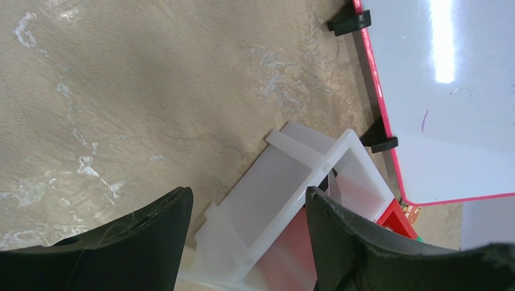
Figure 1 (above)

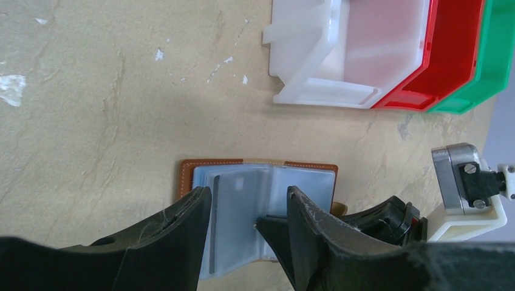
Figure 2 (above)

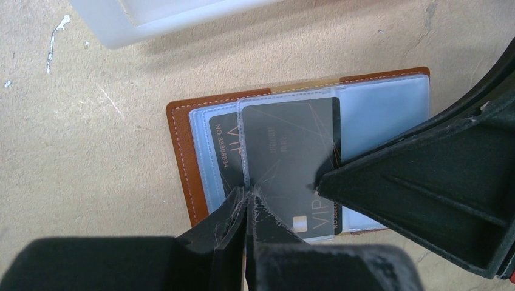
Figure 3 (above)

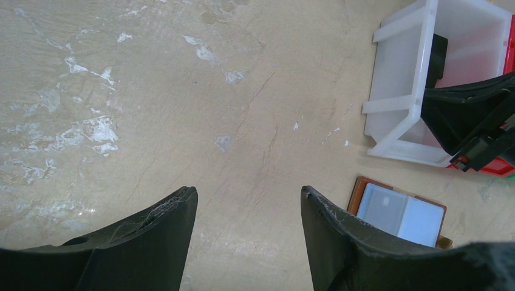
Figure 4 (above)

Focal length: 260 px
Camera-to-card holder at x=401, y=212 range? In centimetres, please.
roughly 34.3 cm
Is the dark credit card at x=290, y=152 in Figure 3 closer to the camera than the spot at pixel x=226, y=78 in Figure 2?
yes
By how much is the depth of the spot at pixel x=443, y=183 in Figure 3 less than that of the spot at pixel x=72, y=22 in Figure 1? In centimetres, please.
3.6 cm
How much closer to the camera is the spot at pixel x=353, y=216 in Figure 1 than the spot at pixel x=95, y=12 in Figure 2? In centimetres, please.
6.2 cm
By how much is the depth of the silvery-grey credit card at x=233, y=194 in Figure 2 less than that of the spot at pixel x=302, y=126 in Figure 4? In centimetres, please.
8.0 cm
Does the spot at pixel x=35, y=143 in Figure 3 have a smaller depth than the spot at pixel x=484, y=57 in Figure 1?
yes
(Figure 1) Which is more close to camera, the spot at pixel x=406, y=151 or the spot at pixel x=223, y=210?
the spot at pixel x=223, y=210
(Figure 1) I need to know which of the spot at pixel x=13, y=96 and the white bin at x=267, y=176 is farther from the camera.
the white bin at x=267, y=176
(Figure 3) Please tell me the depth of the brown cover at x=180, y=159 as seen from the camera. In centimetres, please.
roughly 15.0 cm
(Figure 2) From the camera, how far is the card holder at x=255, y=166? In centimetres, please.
roughly 23.5 cm
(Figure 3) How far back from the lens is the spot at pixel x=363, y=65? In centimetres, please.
roughly 15.9 cm
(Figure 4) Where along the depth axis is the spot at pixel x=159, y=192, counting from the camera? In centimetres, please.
roughly 25.4 cm
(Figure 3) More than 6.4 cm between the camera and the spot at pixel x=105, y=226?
yes
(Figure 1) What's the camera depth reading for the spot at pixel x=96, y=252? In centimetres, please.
roughly 6.2 cm
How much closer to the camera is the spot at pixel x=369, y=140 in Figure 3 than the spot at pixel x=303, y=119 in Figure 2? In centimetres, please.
10.9 cm
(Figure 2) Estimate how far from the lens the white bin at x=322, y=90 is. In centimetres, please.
roughly 21.9 cm
